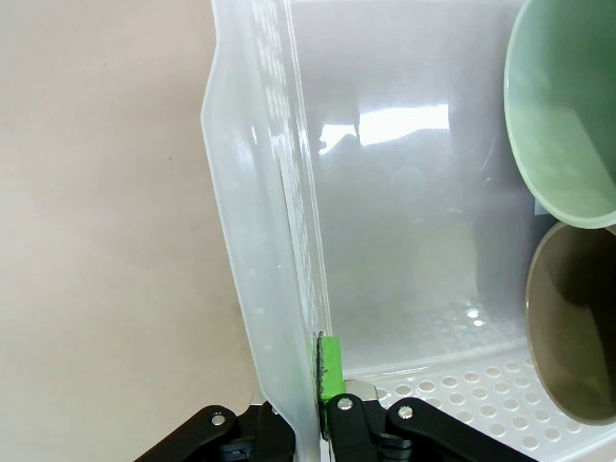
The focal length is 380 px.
Prompt: How far off is the thin basket wall at <271, 251> from whoever took this picture?
Response: 3.3 inches

Prompt: Which is the closer of the two, the surface at <204, 273> or the surface at <481, 437>?
Response: the surface at <481, 437>

Prompt: From the camera, how far is the surface at <559, 346>?
Response: 6.7 inches

Prompt: Depth of the surface at <595, 297> from the viewer?
Response: 6.8 inches

Prompt: The surface at <183, 260> is how far from the camera?
Response: 6.6 inches

Prompt: I'm wondering how far the thin basket wall at <271, 251> is from the surface at <559, 346>.
Response: 7.0 inches

Prompt: how far the surface at <531, 401> from the surface at <204, 273>
Response: 7.2 inches

